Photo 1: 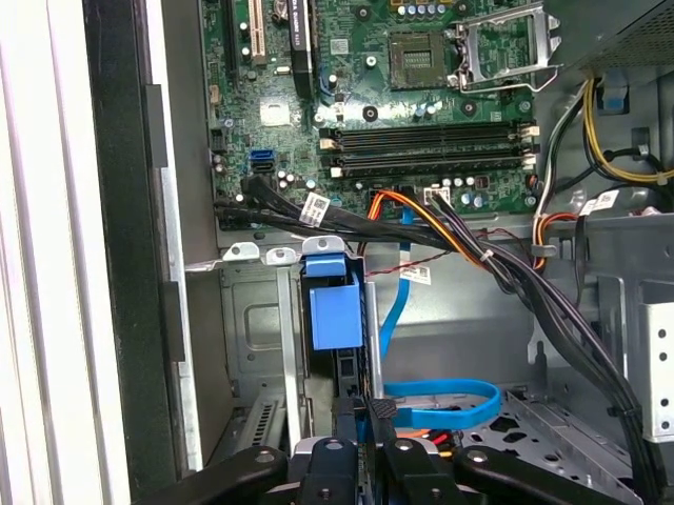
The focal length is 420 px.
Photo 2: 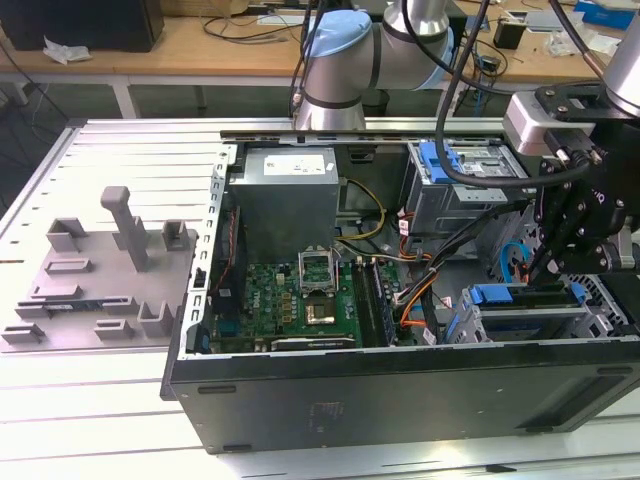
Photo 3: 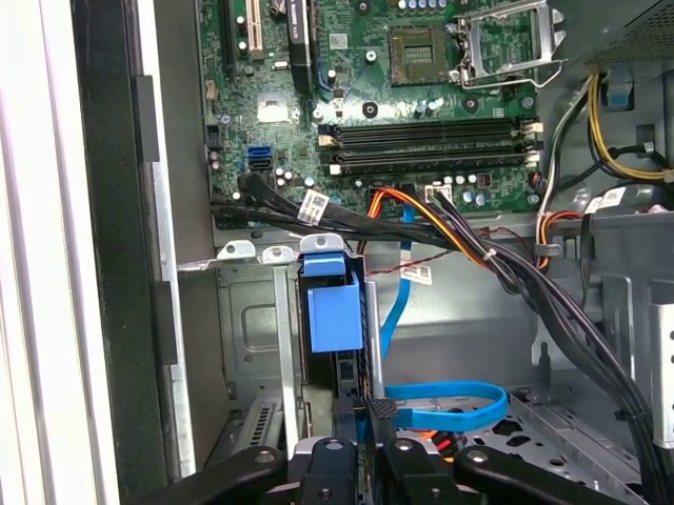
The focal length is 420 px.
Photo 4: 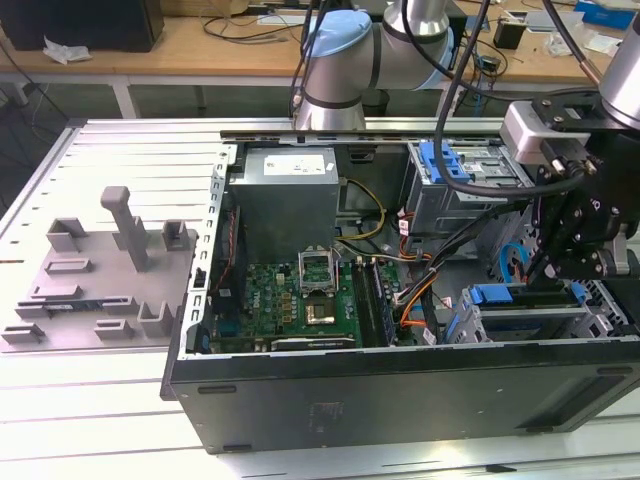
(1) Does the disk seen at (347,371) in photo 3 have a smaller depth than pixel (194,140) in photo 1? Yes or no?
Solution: yes
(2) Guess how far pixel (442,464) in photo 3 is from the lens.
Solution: 0.104 m
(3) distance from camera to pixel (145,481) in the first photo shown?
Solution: 0.160 m
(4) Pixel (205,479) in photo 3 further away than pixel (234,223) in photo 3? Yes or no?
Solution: no
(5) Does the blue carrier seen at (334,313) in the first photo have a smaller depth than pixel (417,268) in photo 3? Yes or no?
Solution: yes
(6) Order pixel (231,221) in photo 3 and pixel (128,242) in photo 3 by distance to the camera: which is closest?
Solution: pixel (128,242) in photo 3
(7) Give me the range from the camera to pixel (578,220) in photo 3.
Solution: 0.267 m
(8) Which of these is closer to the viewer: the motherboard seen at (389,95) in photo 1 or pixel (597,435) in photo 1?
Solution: pixel (597,435) in photo 1
